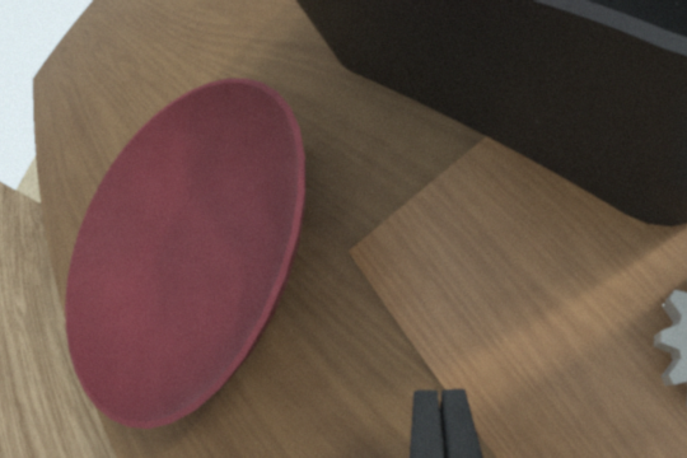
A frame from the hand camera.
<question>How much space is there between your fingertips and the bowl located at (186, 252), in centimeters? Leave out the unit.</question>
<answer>17.0</answer>
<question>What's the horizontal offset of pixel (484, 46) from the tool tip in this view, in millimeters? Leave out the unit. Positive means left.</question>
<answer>-16</answer>
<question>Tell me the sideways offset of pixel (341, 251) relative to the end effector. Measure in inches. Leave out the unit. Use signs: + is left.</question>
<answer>+1.4</answer>
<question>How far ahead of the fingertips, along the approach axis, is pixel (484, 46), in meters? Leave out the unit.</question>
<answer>0.056</answer>
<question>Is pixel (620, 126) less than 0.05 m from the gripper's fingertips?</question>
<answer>no</answer>
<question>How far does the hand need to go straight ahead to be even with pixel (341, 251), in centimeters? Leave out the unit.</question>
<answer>8.4</answer>
